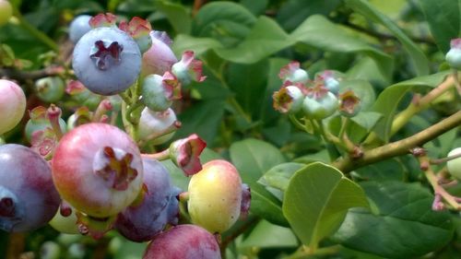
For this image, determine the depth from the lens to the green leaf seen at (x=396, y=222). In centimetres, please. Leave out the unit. 27
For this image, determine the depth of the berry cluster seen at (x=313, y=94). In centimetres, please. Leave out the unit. 25
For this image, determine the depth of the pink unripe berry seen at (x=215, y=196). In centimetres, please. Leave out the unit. 21
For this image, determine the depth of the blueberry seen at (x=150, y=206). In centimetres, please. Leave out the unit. 20
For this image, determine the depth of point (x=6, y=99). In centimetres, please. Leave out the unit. 22
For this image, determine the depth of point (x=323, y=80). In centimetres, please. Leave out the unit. 26
